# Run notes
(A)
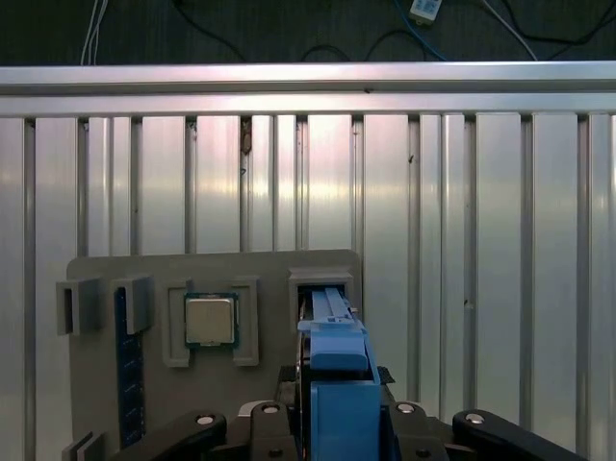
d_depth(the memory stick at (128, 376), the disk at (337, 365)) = 12.7cm
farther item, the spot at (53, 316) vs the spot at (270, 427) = The spot at (53, 316)
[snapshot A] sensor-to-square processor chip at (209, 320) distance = 25.2cm
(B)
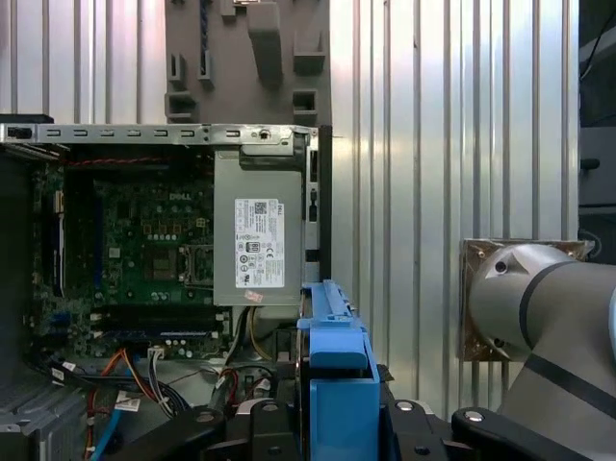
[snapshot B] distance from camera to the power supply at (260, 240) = 33.3cm
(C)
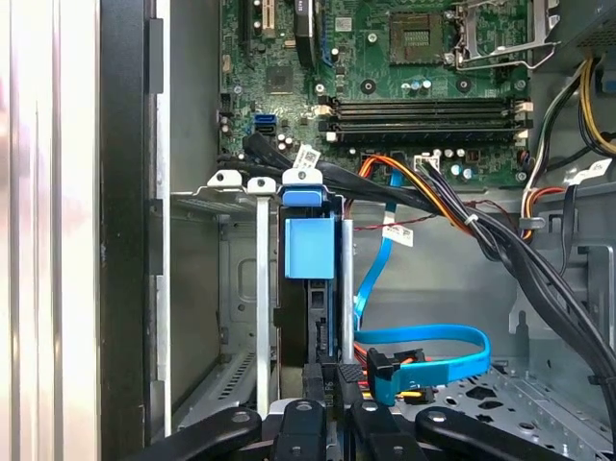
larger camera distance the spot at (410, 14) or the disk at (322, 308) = The spot at (410, 14)
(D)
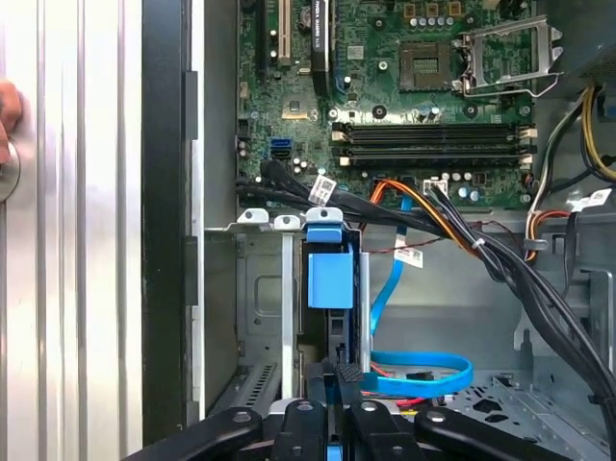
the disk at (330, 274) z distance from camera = 18.0cm
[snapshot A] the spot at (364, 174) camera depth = 27.2cm
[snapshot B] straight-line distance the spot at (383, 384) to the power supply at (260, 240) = 21.6cm
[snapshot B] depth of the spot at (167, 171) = 34.0cm
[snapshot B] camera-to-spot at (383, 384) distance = 13.4cm
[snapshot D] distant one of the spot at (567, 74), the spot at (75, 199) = The spot at (75, 199)
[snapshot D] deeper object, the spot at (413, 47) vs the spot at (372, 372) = The spot at (413, 47)
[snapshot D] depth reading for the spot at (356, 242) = 19.2cm
